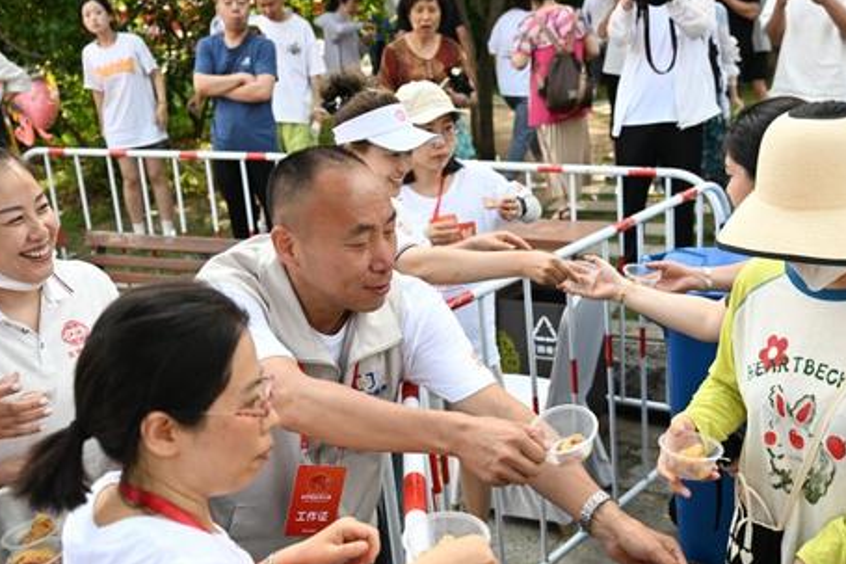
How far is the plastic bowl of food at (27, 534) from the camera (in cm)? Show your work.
Edges: (2, 538), (60, 521)
Real size ≈ 13.6 cm
Size in the image = √((60 - 2)² + (538 - 521)²) = 60 px
Focal length ≈ 1020 px
Distance from the camera = focal length × real size / size in the image = 1020 × 13.6 / 60 = 231.2 cm
